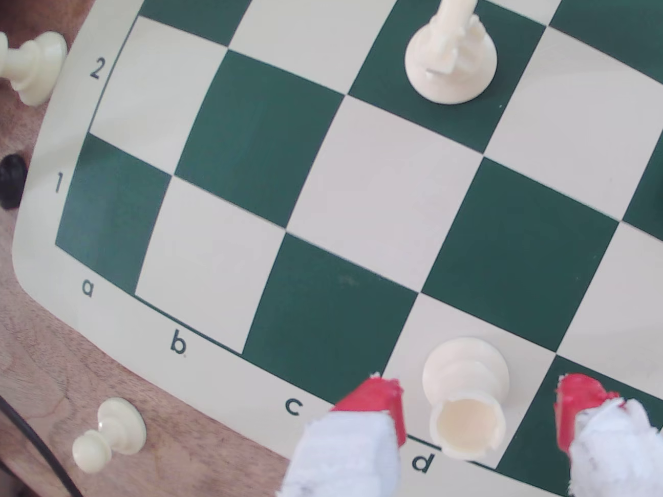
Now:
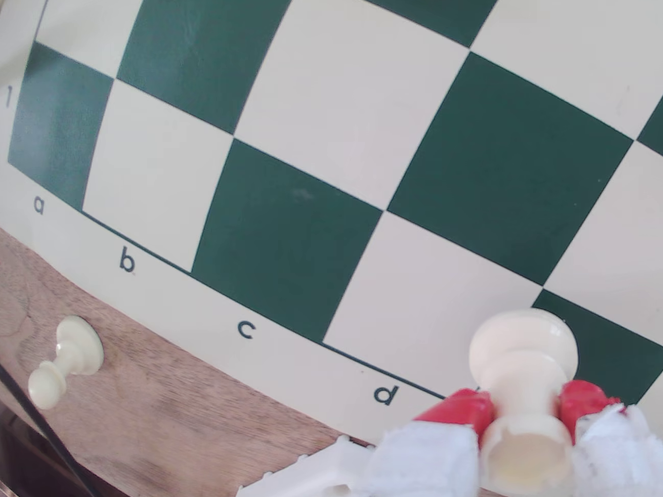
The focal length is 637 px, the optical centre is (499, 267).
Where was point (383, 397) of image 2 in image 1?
[420, 466]
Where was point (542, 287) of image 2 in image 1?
[556, 353]
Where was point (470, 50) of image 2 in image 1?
[484, 156]
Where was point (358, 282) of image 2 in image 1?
[396, 358]
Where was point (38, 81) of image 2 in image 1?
[92, 171]
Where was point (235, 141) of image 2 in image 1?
[287, 235]
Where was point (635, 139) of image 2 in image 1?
[620, 221]
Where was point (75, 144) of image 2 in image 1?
[131, 232]
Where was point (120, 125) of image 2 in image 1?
[178, 217]
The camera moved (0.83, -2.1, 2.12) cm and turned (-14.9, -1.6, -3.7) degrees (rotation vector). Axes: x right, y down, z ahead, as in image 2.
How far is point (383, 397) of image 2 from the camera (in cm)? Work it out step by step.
In image 1: (420, 466)
Lens distortion: too large to triangulate
Depth ≈ 13.9 cm
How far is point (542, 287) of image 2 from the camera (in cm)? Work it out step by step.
In image 1: (556, 353)
Lens distortion: small
Without the rotation = (556, 353) rotated by (14.9, 1.6, 3.7) degrees = (574, 191)
Parallax in y = 191 - 287 = -96 px
Pixels from centre = 191 - 267 = -76 px
Depth = (focal length × move down - pixels from centre × move ahead) / parallax = (637 × (-2.1) - (-76) × 2.12) / (-96) = (-1337.7 - (-161.12)) / (-96) = -1176.58 / (-96) = 12.3 cm
